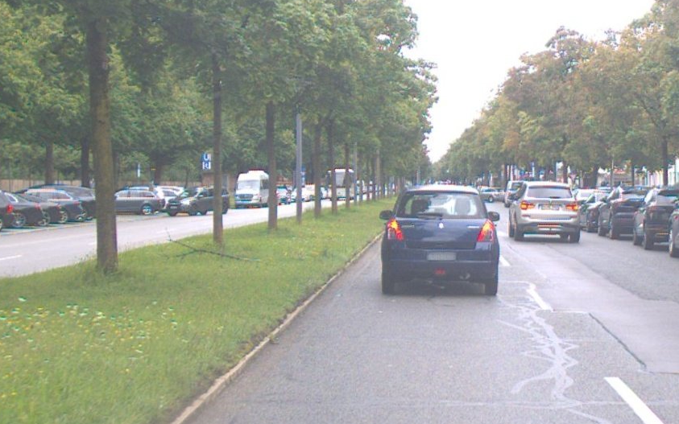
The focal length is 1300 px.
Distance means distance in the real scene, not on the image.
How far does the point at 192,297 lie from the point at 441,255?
3.74 m

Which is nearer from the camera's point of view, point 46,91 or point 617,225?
point 617,225

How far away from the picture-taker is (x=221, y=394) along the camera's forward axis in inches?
374

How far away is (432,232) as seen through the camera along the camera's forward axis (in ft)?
57.3

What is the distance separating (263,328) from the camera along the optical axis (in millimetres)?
12548

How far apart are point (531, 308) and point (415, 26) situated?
27234mm

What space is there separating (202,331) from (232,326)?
20.8 inches

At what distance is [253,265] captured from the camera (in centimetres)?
2130

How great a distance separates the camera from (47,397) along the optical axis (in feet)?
26.1

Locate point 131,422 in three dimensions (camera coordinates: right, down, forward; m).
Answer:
(-1.15, 1.12, 7.41)

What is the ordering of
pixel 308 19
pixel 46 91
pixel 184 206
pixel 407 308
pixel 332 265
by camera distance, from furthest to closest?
pixel 184 206 → pixel 46 91 → pixel 308 19 → pixel 332 265 → pixel 407 308

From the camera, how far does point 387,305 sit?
1673 centimetres

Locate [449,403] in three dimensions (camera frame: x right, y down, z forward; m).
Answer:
(0.78, 1.30, 9.22)

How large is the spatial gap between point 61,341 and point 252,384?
1788 millimetres

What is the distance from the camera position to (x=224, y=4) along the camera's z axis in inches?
808

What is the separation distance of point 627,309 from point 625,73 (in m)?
29.2

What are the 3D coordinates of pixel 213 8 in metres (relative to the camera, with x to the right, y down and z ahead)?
(-1.95, -3.04, 20.56)

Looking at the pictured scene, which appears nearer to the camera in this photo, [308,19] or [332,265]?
[332,265]

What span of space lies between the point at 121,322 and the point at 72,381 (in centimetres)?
406

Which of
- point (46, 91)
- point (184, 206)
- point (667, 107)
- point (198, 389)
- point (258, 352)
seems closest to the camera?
point (198, 389)

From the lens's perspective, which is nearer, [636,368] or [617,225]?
[636,368]

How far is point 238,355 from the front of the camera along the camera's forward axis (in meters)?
10.8

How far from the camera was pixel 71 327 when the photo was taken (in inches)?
472
